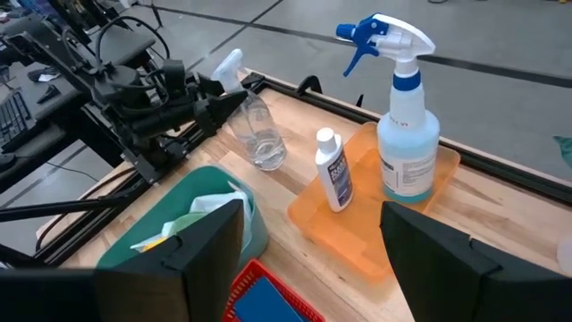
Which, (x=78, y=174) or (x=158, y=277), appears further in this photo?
(x=78, y=174)

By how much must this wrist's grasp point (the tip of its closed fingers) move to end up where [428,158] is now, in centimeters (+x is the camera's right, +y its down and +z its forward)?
(20.1, -2.4, 32.0)

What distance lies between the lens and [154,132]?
0.501m

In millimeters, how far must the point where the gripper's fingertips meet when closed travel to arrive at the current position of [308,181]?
506

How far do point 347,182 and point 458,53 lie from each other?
207.1 centimetres

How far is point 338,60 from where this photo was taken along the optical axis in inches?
95.44

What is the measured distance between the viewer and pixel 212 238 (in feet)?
0.243

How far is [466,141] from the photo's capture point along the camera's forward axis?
1.571 metres

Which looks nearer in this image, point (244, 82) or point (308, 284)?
point (308, 284)

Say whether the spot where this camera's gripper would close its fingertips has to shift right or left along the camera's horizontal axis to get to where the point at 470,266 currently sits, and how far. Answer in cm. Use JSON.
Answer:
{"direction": "right", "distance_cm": 2.8}

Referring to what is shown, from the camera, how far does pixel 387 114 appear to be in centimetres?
42.9

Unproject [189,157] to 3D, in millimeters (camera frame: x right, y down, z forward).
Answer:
(-260, -12, 780)

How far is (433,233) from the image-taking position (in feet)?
0.248

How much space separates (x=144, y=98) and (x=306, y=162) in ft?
1.134

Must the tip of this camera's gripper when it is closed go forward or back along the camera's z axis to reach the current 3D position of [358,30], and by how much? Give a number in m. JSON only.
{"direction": "forward", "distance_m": 0.229}

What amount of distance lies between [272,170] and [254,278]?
10.09 inches

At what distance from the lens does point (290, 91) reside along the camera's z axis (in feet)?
2.688

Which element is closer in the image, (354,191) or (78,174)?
(354,191)

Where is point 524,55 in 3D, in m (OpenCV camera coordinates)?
(1.532, -0.685, 1.850)

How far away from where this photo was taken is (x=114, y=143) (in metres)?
1.116

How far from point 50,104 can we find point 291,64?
1980mm

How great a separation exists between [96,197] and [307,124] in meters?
0.597

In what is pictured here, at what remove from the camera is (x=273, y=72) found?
2.606 m

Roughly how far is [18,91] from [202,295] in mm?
1516

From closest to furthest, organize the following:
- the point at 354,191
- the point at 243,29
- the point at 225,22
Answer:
1. the point at 354,191
2. the point at 243,29
3. the point at 225,22

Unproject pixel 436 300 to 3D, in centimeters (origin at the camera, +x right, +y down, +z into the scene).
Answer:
(3.8, 3.5, 7.3)

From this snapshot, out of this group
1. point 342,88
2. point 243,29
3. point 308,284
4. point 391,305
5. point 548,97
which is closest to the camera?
point 391,305
